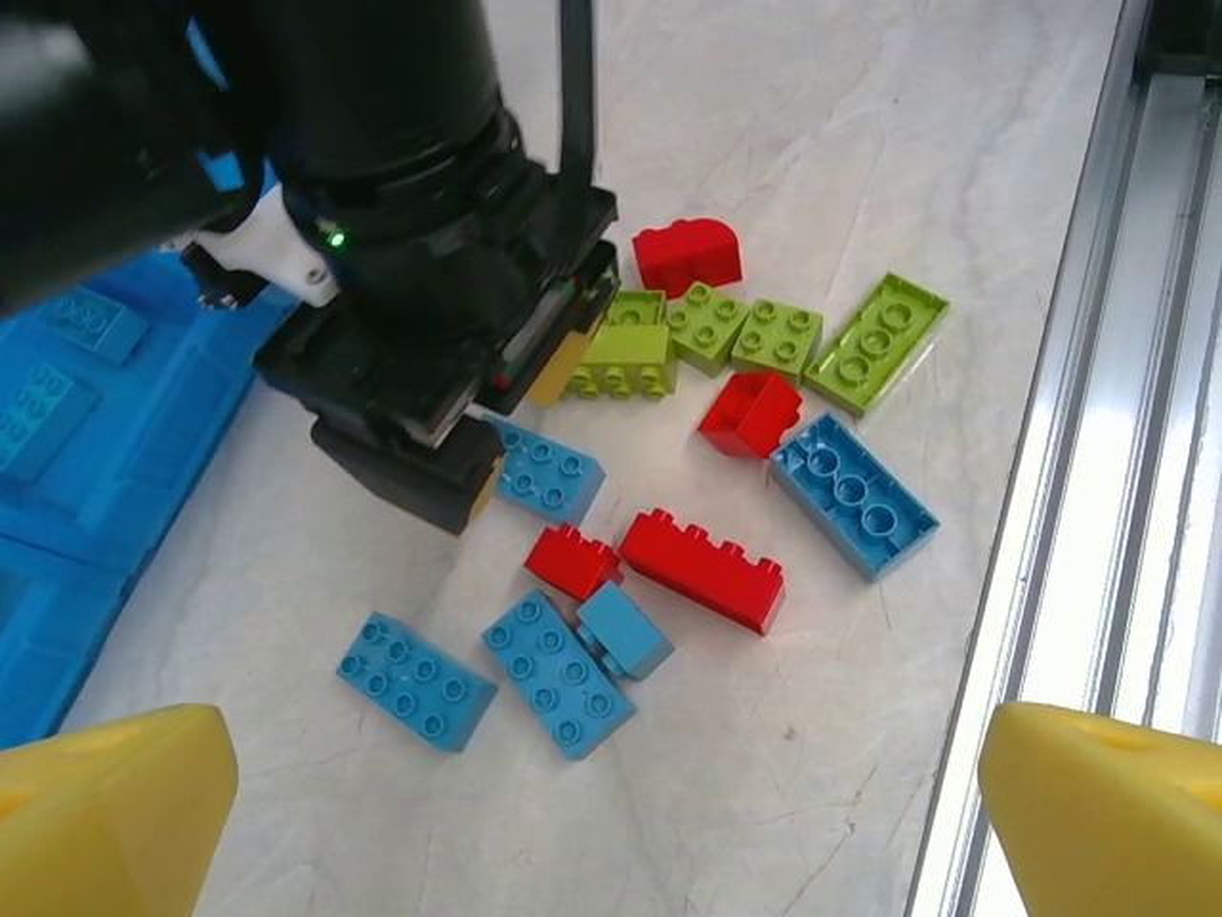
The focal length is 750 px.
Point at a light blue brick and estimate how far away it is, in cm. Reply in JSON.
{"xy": [825, 469], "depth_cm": 31.1}
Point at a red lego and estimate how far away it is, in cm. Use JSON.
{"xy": [707, 572], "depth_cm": 28.9}
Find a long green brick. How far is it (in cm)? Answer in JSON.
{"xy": [881, 339], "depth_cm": 33.3}
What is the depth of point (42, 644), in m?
0.33
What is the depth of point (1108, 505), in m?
0.29
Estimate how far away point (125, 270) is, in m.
0.39
